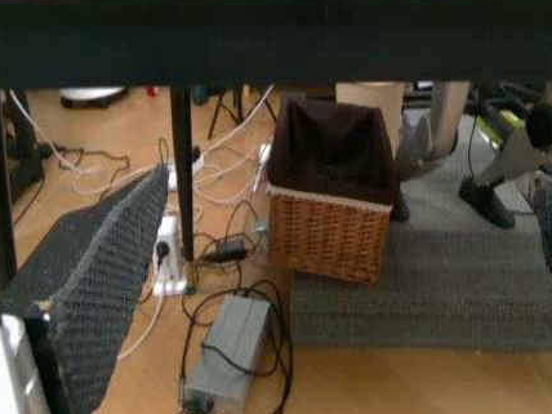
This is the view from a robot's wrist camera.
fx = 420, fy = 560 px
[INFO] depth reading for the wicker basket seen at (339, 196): 97.4cm
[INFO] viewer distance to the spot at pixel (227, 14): 21.0cm
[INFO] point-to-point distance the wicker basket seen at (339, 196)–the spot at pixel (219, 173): 87.2cm
